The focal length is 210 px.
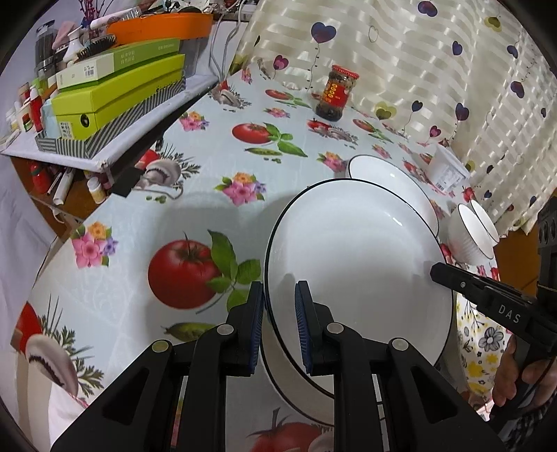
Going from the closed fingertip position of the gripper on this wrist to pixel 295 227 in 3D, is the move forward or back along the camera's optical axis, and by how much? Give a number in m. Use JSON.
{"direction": "forward", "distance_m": 0.032}

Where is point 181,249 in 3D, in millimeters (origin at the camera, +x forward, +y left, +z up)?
(187, 89, -16)

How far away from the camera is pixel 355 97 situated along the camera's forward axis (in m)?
0.521

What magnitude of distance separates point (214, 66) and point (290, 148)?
0.475 metres

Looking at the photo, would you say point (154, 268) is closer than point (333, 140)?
Yes

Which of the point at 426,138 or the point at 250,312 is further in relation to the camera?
the point at 426,138

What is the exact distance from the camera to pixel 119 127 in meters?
0.258

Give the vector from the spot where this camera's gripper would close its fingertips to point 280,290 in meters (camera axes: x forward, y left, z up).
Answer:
(0.009, -0.002, -0.003)

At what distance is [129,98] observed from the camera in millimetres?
247

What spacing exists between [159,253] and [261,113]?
0.340m

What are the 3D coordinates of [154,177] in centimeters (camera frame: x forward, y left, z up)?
(22.7, 15.1, 6.8)

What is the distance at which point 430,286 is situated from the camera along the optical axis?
158 mm

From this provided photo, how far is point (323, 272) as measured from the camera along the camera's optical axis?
0.527ft

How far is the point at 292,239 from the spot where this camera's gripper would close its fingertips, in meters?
0.044

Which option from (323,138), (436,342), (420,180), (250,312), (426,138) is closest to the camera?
(250,312)

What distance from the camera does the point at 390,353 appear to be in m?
0.060

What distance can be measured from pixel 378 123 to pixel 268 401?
731mm

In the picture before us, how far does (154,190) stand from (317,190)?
18.3cm

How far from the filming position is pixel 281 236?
0.494 feet

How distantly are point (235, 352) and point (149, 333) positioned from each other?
0.117 meters

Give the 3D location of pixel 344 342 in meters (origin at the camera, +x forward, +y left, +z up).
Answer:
(0.068, -0.024, -0.040)

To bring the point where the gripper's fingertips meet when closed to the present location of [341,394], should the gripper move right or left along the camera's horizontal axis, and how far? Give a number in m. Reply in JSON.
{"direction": "right", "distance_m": 0.019}

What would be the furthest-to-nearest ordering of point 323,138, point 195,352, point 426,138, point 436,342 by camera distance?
1. point 426,138
2. point 323,138
3. point 436,342
4. point 195,352

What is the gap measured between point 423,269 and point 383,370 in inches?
5.86

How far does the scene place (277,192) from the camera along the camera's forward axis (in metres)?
0.259

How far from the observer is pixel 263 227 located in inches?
8.77

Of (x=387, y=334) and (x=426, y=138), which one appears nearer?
(x=387, y=334)
